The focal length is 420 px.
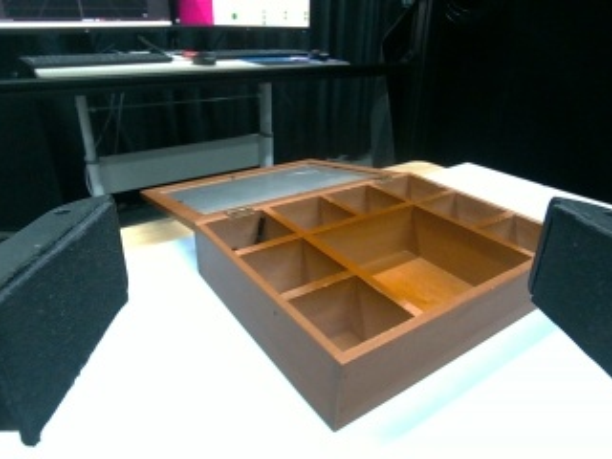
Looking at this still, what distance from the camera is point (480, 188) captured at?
1.955 feet

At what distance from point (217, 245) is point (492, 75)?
1216mm

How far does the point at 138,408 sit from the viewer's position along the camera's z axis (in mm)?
241

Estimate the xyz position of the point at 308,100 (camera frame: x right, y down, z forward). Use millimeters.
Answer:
(15, -780, 2507)

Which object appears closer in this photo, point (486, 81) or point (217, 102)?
point (486, 81)

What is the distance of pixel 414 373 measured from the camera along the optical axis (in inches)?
10.11

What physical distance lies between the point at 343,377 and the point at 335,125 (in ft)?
8.465

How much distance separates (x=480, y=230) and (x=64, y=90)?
97.9cm

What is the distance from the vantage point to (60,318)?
6.9 cm

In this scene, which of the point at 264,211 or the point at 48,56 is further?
the point at 48,56

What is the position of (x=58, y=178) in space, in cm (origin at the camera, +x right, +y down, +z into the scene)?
(-94.4, -19.3, 155.1)

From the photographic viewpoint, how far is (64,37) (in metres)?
1.407

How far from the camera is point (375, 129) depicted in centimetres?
162.5

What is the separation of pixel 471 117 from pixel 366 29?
1.380m

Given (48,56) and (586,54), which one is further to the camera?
(48,56)

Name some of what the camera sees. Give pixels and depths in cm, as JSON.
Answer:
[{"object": "box", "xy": [370, 278], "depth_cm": 28.0}, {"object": "keyboard", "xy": [96, 60], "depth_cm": 126.7}]

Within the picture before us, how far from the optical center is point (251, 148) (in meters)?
1.937

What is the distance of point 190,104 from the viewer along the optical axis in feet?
6.780
